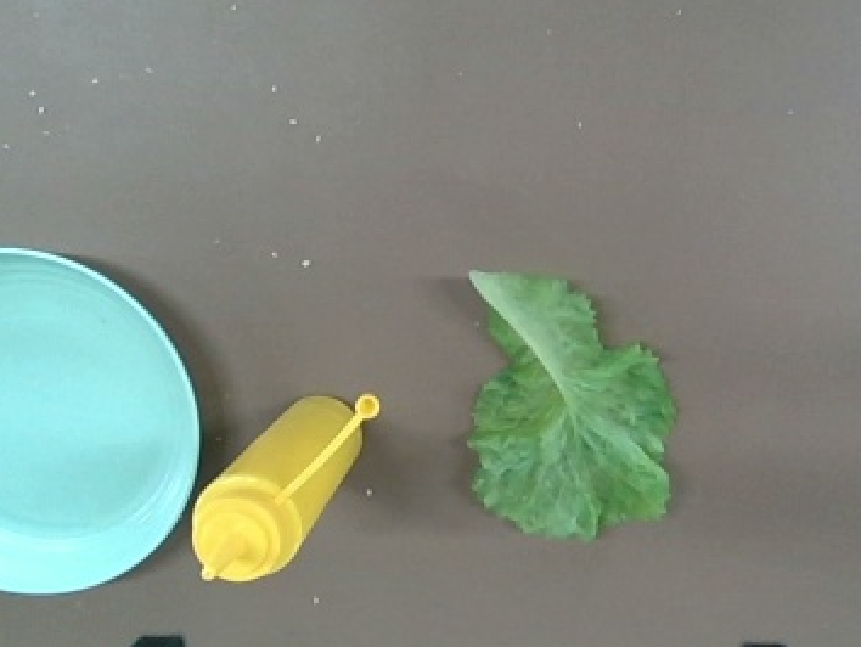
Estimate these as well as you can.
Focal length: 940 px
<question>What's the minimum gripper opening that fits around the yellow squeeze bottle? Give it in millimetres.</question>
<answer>46mm</answer>
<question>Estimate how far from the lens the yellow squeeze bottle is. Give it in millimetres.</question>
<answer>389mm</answer>
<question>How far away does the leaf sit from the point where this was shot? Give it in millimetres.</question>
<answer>522mm</answer>
